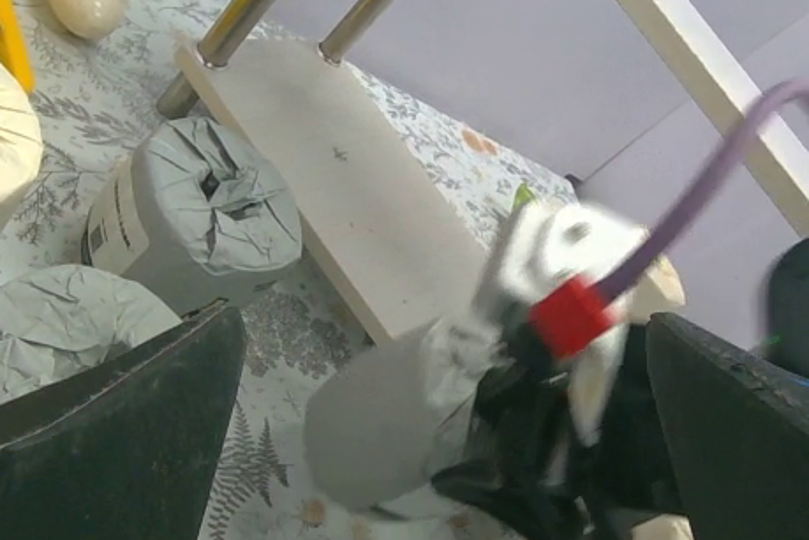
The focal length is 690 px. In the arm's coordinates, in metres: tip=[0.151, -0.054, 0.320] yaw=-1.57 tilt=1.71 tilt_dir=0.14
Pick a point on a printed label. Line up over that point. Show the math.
Printed label: at (117, 237)
Where the gripper would land: below the image
Gap right in the image ≈ -0.044 m
Gap up in the image ≈ 0.201 m
Image right, in the arm's axes = (cos(yaw), sin(yaw)) = (cos(-1.57), sin(-1.57)) = (0.001, -1.000)
Image up, in the arm's axes = (-sin(yaw), cos(yaw)) = (1.000, 0.001)
Move = gap right × image right + gap up × image up = -0.044 × (0.001, -1.000) + 0.201 × (1.000, 0.001) = (0.201, 0.044) m
New position = tip + move = (0.151, -0.054) + (0.201, 0.044) = (0.352, -0.010) m
Length of the move = √(0.201² + 0.044²) = 0.206 m
Lined up already (within 0.02 m)? 0.206 ≥ 0.02, so no
